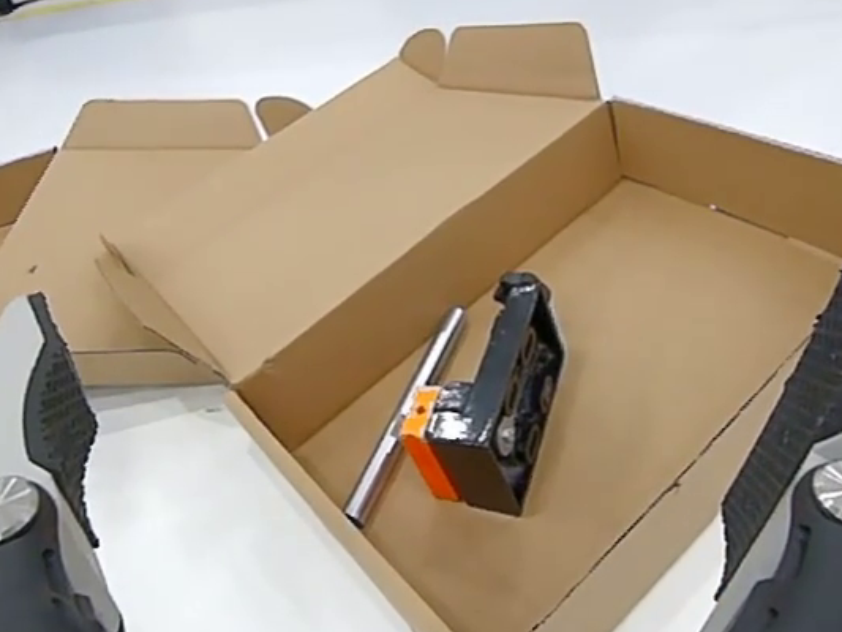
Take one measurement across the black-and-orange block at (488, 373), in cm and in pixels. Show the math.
Physical span ~ 12.4 cm
Edges: (453, 499), (517, 272)
Span in the image = sqrt((517 - 453)**2 + (499 - 272)**2) = 236 px
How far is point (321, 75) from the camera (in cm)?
242.8
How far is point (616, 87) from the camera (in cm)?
184.7
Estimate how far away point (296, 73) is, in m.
2.506
